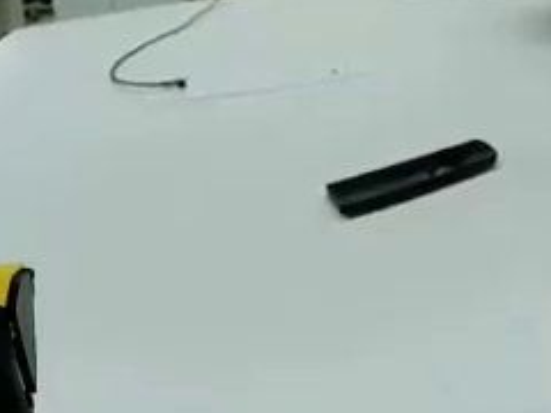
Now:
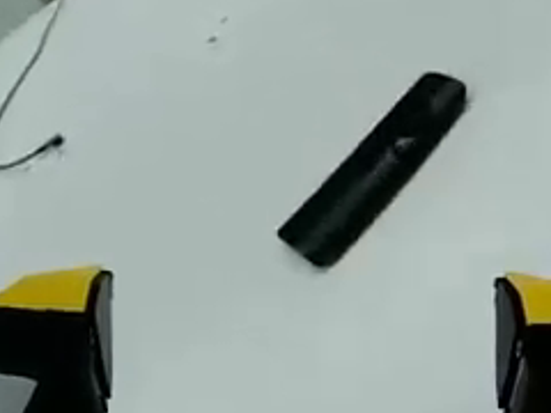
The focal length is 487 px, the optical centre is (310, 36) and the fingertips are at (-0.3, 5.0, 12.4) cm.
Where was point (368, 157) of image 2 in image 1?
[410, 169]
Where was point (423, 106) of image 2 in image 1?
[463, 156]
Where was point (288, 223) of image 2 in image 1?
[336, 183]
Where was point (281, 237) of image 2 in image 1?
[327, 188]
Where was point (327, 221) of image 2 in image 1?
[365, 192]
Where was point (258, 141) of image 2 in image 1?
[338, 139]
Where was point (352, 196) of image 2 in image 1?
[389, 186]
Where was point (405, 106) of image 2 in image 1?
[451, 151]
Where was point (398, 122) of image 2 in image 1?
[441, 158]
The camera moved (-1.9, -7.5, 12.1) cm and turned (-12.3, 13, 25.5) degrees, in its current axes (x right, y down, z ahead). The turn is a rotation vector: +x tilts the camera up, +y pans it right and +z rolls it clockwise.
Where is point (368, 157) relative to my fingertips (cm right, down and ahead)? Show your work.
Match in image 1: (410, 169)
Lens distortion: small
Corrected for the turn = (410, 169) rotated by (12.3, -13, -25.5) degrees = (322, 33)
Disparity in y = 33 - 157 = -124 px
Pixels from centre = 33 - 36 = -3 px
Depth = (focal length * move down - pixels from centre * move ahead) / disparity = (487 * (-7.5) - (-3) * 12.1) / (-124) = (-3652.5 - (-36.3)) / (-124) = -3616.2 / (-124) = 29.2 cm
Right of the camera ≈ 3.5 cm
Down from the camera ≈ 7.4 cm
From the fingertips = (right, down, depth) - fingertips = (3.5, 7.4, 29.2) - (-0.3, 5.0, 12.4) = (3.8, 2.4, 16.8) cm
Between the fingers? no
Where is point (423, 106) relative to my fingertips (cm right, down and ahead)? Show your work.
Match in image 1: (463, 156)
Lens distortion: large, but it mostly cancels out here
Corrected for the turn = (463, 156) rotated by (12.3, -13, -25.5) degrees = (361, 0)
Disparity in y = 0 - 106 = -106 px
Pixels from centre = 0 - 36 = -36 px
Depth = (focal length * move down - pixels from centre * move ahead) / disparity = (487 * (-7.5) - (-36) * 12.1) / (-106) = (-3652.5 - (-435.6)) / (-106) = -3216.9 / (-106) = 30.3 cm
Right of the camera ≈ 7.2 cm
Down from the camera ≈ 4.5 cm
From the fingertips = (right, down, depth) - fingertips = (7.2, 4.5, 30.3) - (-0.3, 5.0, 12.4) = (7.5, -0.5, 17.9) cm
Between the fingers? no
